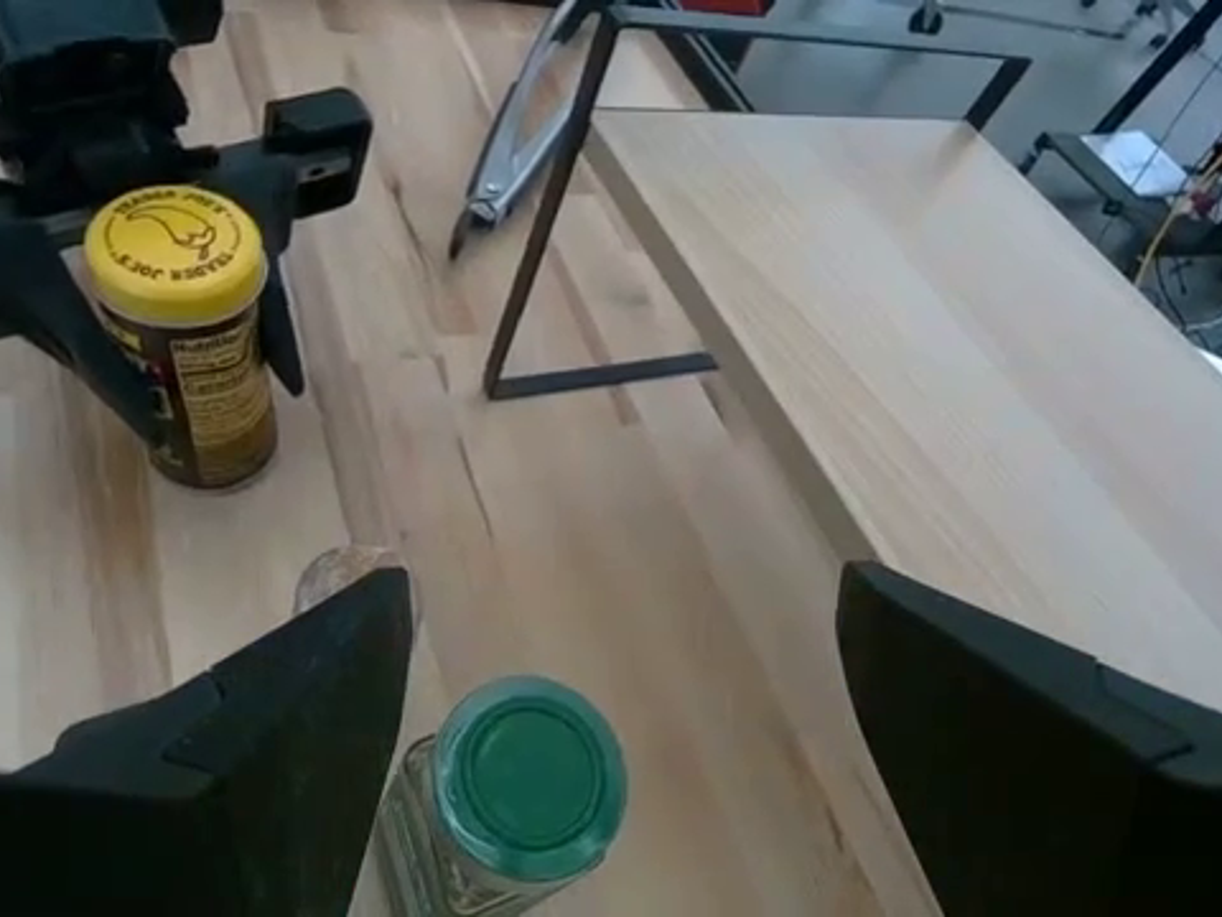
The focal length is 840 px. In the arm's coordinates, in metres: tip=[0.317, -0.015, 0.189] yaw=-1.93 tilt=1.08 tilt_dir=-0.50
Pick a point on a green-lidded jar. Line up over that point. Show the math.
Green-lidded jar: at (507, 790)
Where the gripper would land: (494, 812)
Gap right in the image ≈ 0.004 m
Gap up in the image ≈ 0.005 m
Image right, in the arm's axes = (cos(yaw), sin(yaw)) = (cos(-1.93), sin(-1.93)) = (-0.352, -0.936)
Image up, in the arm's axes = (-sin(yaw), cos(yaw)) = (0.936, -0.352)
Move = gap right · image right + gap up · image up = 0.004 · (-0.352, -0.936) + 0.005 · (0.936, -0.352) = (0.003, -0.006) m
Target = tip + move = (0.317, -0.015) + (0.003, -0.006) = (0.320, -0.021) m
Distance to move = √(0.003² + (-0.006)²) = 0.007 m
Already lined up (within 0.02 m)? 0.007 < 0.02, so yes
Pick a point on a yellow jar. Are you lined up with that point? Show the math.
Yellow jar: at (184, 345)
Where the gripper would land: (494, 812)
Gap right in the image ≈ -0.100 m
Gap up in the image ≈ 0.131 m
Image right, in the arm's axes = (cos(yaw), sin(yaw)) = (cos(-1.93), sin(-1.93)) = (-0.352, -0.936)
Image up, in the arm's axes = (-sin(yaw), cos(yaw)) = (0.936, -0.352)
Move = gap right · image right + gap up · image up = -0.100 · (-0.352, -0.936) + 0.131 · (0.936, -0.352) = (0.158, 0.047) m
Target = tip + move = (0.317, -0.015) + (0.158, 0.047) = (0.475, 0.032) m
Distance to move = √(0.158² + 0.047²) = 0.165 m
Lined up (within 0.02 m)? 0.165 ≥ 0.02, so no
